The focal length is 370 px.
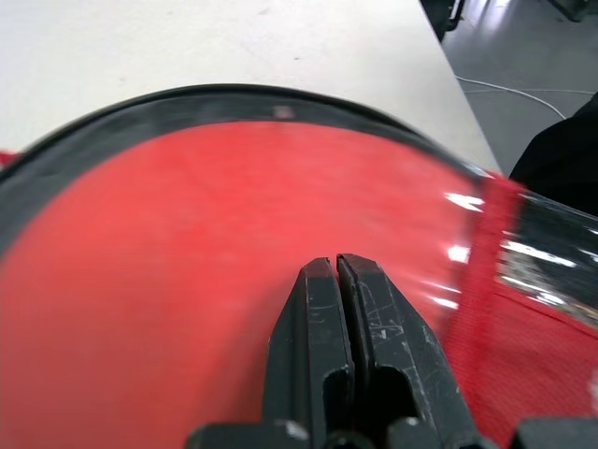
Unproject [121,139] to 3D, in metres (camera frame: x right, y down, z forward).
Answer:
(-0.069, -0.033, 0.143)

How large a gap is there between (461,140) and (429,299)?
0.108m

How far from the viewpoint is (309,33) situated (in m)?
0.243

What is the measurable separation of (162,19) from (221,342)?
0.239 metres

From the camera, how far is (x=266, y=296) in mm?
106

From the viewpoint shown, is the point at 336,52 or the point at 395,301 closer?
the point at 395,301

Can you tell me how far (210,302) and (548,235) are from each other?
0.112m

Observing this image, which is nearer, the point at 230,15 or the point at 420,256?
the point at 420,256

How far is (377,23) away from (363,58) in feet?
0.153

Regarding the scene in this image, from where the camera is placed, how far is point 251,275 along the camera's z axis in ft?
0.363

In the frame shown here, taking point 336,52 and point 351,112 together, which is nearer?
point 351,112

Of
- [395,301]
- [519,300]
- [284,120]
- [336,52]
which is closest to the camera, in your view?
[395,301]

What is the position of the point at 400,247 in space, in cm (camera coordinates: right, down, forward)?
(3.3, 0.7, 12.1)

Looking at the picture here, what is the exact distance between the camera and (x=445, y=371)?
0.061m

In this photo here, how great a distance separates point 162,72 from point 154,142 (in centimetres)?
8.9

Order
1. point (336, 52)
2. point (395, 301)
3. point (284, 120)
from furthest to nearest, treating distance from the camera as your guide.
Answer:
point (336, 52) → point (284, 120) → point (395, 301)

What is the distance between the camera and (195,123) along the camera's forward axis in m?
0.154

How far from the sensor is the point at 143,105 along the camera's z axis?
0.153 m

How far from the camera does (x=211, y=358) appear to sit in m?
0.095

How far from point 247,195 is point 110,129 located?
6.4 centimetres

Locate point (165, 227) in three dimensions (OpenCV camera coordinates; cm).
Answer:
(-4.3, 0.1, 12.0)

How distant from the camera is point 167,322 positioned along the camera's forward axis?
100mm

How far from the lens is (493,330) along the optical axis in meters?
0.102
